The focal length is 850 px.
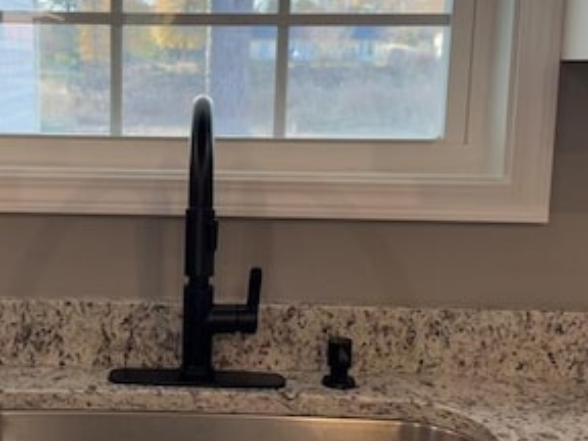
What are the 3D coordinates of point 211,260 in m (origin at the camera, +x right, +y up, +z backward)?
(-0.12, -0.06, -1.20)

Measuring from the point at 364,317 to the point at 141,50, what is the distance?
0.57 m

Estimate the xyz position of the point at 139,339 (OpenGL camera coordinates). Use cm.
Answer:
(-25, -19, -135)

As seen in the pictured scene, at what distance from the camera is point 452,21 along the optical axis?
1.45m

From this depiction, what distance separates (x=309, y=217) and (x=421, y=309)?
0.75 ft

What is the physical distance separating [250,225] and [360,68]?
0.33 metres

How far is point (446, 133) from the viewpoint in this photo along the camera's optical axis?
147 centimetres

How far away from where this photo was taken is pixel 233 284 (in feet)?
4.53

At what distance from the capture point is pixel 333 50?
4.75ft

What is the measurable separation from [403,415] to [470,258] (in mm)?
287

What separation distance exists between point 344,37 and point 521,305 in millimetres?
519

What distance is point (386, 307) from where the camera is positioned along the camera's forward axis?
1.39 meters

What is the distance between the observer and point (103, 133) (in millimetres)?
1423

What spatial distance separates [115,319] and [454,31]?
73 centimetres

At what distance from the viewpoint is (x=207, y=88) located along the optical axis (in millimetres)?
1438

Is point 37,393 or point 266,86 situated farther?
point 266,86

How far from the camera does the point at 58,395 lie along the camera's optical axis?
1.23m

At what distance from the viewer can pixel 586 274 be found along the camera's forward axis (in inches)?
56.3

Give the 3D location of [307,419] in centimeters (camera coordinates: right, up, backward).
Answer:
(2, -29, -128)
